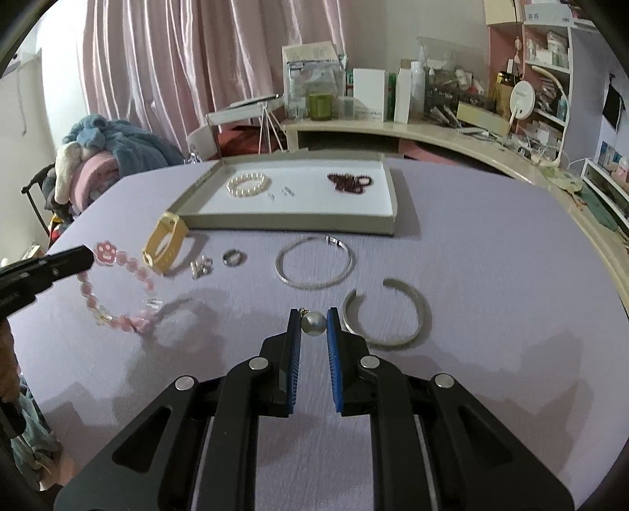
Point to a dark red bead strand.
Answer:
[349, 183]

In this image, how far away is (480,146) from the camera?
0.572 metres

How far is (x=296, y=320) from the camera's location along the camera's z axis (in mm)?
111

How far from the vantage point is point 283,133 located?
0.732 metres

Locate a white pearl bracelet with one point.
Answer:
[248, 185]

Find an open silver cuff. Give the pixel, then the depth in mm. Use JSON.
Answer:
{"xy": [387, 314], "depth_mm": 189}

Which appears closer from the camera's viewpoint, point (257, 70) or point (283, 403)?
point (283, 403)

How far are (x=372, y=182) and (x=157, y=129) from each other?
1.358 meters

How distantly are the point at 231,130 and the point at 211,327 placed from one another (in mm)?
929

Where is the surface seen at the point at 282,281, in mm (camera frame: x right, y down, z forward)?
(-30, 24, 224)

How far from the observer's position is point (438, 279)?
8.25 inches

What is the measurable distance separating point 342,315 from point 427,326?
0.072 meters

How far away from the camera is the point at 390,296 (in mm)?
201

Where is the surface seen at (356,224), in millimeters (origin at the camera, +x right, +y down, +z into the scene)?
(45, -33, 251)

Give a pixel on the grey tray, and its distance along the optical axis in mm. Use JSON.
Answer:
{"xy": [387, 224], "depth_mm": 244}

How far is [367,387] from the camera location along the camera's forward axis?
7.0cm

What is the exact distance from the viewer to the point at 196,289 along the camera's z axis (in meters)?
0.223

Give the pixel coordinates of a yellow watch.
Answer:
(165, 244)

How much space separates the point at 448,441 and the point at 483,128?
1.015 meters

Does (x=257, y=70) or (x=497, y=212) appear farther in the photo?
(x=257, y=70)

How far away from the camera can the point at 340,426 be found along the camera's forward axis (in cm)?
12.8

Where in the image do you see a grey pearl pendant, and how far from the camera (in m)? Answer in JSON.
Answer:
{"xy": [313, 323], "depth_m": 0.123}

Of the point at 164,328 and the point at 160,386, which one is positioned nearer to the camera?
the point at 160,386
